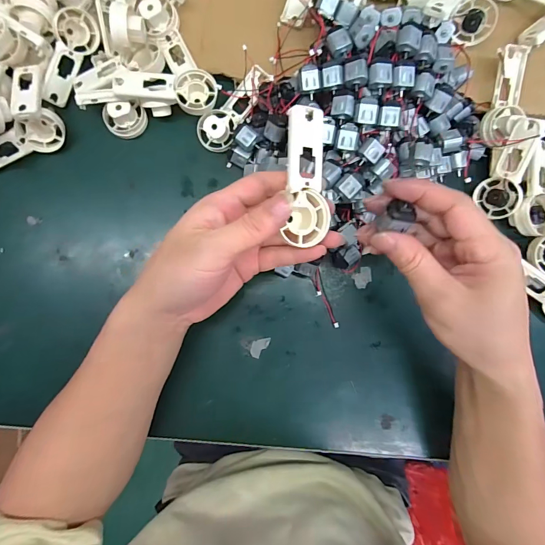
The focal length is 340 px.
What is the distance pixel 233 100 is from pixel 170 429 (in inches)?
12.60

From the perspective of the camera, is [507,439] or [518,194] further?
[518,194]

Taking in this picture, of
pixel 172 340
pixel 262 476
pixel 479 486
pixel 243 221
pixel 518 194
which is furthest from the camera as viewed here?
pixel 262 476

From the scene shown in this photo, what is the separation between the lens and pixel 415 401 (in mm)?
349

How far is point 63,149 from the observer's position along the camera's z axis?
1.102ft

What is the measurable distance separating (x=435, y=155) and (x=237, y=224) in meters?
0.21

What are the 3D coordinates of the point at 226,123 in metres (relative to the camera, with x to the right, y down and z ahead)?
(-0.046, -0.149, 0.332)

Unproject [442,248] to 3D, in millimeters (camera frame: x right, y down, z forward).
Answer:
(119, -18, 242)

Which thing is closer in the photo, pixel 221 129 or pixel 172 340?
pixel 172 340

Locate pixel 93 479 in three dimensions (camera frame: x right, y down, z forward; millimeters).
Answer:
(-138, 158, 278)

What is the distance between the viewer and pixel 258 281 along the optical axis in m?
0.34

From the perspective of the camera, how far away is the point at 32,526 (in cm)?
25.8

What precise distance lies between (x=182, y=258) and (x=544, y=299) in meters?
0.34

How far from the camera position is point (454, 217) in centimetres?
21.0

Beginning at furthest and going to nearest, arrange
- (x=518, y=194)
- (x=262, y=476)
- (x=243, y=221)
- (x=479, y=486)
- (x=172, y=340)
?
(x=262, y=476), (x=518, y=194), (x=479, y=486), (x=172, y=340), (x=243, y=221)

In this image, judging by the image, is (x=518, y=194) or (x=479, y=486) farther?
(x=518, y=194)

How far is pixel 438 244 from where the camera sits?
244 mm

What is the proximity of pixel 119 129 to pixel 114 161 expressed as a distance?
0.106ft

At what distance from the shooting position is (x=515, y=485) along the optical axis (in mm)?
273

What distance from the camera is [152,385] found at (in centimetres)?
27.8

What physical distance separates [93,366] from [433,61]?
14.56 inches

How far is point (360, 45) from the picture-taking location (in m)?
0.29

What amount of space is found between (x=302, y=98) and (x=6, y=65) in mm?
277
